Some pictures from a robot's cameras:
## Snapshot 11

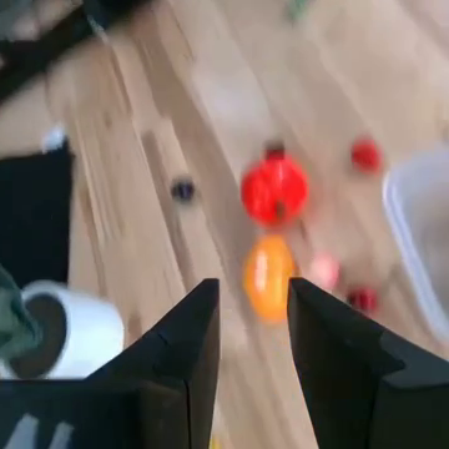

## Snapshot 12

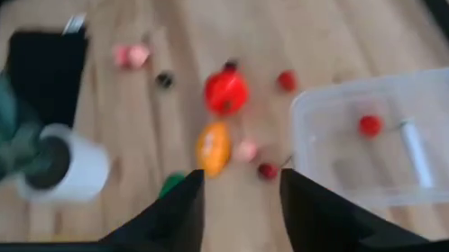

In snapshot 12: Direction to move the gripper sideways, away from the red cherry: left.
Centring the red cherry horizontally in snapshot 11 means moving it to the left.
